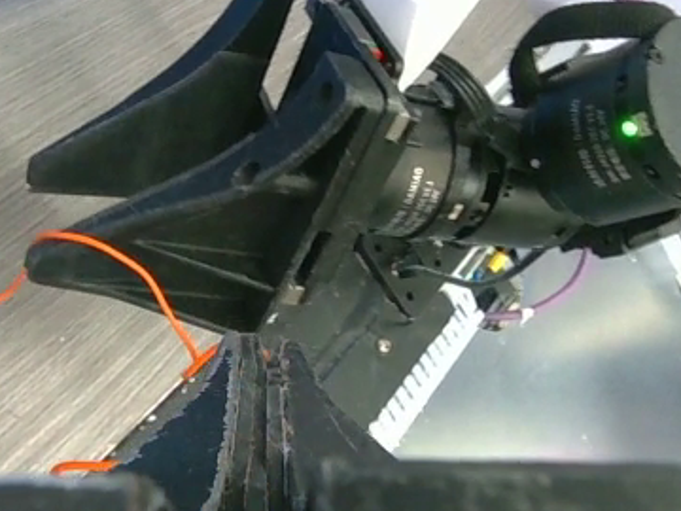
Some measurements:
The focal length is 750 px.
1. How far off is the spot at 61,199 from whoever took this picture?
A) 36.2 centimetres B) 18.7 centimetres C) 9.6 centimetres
A)
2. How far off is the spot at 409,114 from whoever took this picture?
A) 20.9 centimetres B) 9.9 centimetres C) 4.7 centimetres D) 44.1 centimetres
A)
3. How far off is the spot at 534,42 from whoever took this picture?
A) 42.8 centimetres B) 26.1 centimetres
B)
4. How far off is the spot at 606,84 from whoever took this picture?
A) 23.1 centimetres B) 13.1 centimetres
A)
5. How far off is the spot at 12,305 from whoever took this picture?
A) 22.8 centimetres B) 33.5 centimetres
B)
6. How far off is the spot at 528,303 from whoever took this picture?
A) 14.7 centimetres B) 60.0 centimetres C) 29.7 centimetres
B)
